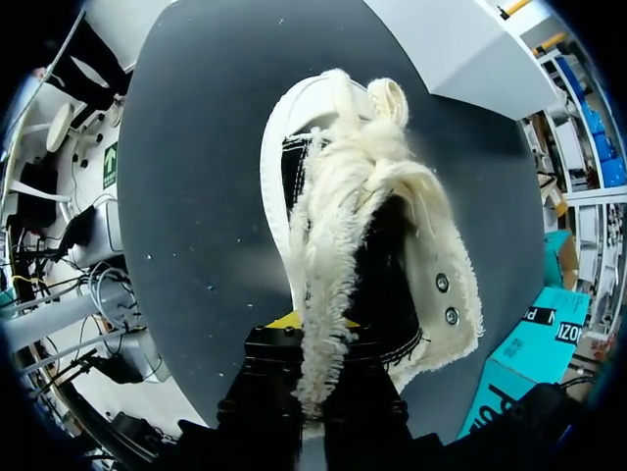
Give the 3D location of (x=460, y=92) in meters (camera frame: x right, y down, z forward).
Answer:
(0.187, -0.180, 0.169)

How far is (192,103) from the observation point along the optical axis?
0.14 meters

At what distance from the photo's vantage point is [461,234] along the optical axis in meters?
0.18

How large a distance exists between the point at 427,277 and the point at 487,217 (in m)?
0.19

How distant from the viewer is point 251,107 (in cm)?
15.0

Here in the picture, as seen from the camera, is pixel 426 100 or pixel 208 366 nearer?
pixel 208 366

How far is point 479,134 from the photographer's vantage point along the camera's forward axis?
0.19 m

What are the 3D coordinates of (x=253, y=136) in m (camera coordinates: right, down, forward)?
(-0.050, -0.078, 0.151)

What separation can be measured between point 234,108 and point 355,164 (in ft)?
0.45

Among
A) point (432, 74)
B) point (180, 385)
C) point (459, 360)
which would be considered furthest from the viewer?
point (459, 360)

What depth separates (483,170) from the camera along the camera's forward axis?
191 mm

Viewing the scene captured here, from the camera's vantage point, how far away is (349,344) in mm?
75

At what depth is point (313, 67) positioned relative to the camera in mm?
159

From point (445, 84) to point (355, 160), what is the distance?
0.21 metres

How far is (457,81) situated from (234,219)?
27.8 cm

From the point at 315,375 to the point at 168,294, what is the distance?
0.15 metres

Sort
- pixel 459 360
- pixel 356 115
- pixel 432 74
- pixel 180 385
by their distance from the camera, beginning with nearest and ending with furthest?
1. pixel 356 115
2. pixel 180 385
3. pixel 432 74
4. pixel 459 360

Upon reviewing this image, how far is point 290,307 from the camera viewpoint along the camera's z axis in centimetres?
15.5

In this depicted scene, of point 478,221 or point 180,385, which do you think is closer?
point 180,385

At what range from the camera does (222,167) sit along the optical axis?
147mm

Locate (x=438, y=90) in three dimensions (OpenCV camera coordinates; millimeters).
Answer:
(150, -172, 173)

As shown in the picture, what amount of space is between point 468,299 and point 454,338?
0.069 ft
